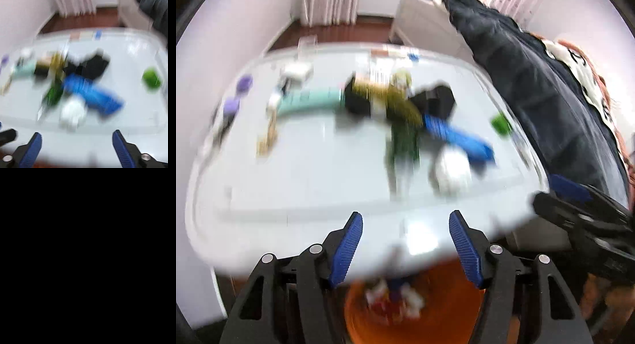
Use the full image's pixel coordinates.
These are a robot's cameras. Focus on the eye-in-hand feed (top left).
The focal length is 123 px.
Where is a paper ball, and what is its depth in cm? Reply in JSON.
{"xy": [73, 112], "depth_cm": 21.9}
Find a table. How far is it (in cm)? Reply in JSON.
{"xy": [126, 123], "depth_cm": 21.4}
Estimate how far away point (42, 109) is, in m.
0.270
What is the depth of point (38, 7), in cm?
114.2
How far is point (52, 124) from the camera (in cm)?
24.4
